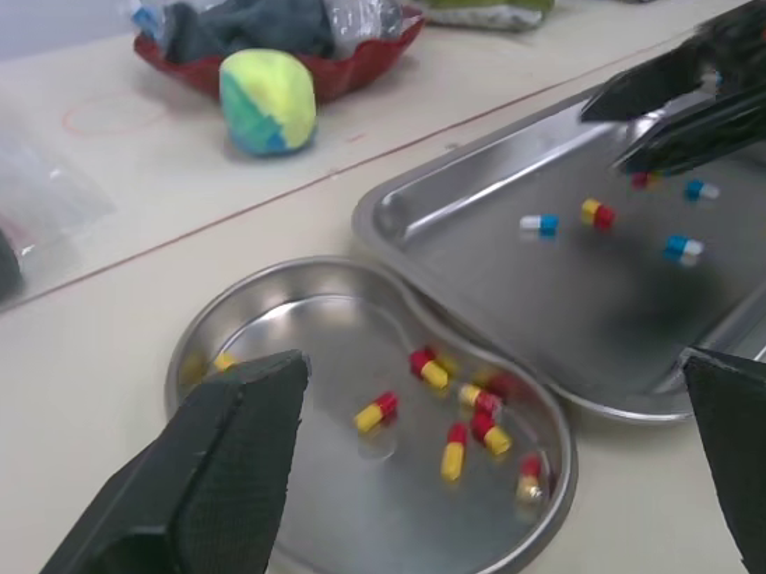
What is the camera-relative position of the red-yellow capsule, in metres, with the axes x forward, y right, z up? (0.209, 0.001, -0.050)
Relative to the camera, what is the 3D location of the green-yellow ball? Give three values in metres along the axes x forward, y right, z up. (0.352, -0.118, 0.139)
